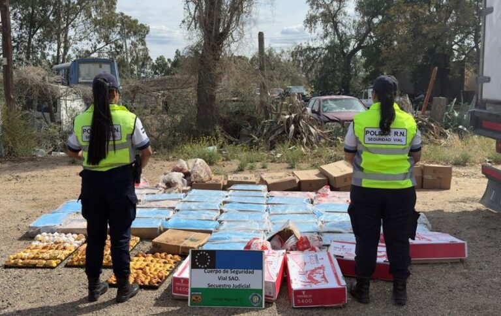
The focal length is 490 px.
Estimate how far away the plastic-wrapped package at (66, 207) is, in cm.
670.9
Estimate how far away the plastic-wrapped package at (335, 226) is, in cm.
573.0
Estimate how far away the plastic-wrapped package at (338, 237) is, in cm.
539.3
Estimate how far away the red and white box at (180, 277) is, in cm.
417.6
